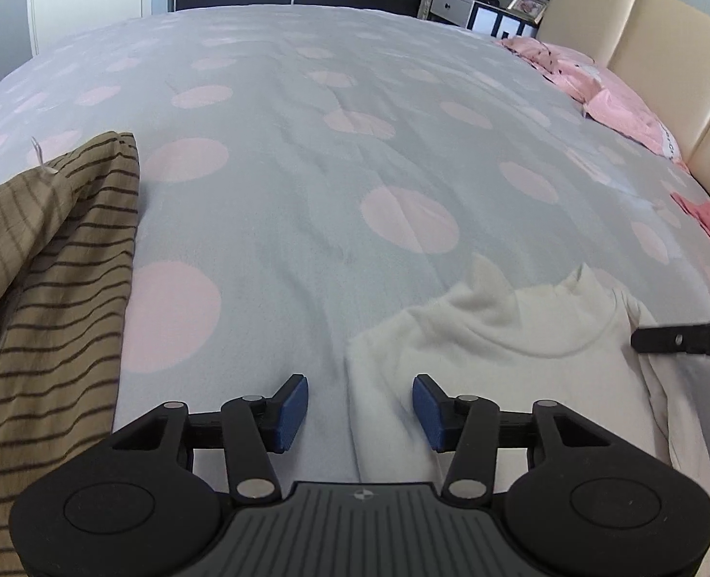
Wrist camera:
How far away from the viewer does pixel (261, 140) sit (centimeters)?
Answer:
29.1 centimeters
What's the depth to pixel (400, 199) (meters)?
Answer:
0.267 meters
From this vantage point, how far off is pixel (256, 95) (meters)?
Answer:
0.357 meters
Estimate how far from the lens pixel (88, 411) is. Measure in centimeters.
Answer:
12.5 centimeters
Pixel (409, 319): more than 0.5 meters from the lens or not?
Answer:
no
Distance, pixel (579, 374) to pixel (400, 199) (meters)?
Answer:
0.178 meters
